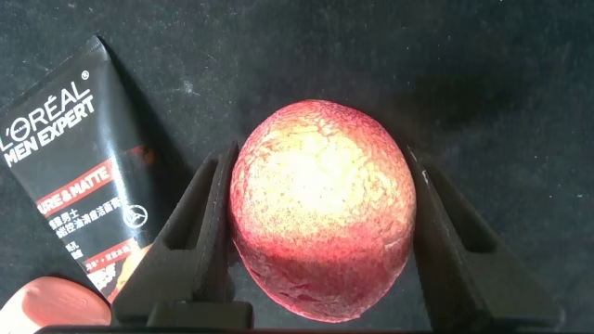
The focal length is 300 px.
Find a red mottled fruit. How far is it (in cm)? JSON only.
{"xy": [322, 208], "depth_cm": 9.0}
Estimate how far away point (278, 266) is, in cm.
9.6
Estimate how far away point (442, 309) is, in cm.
8.9
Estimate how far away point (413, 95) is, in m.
0.119
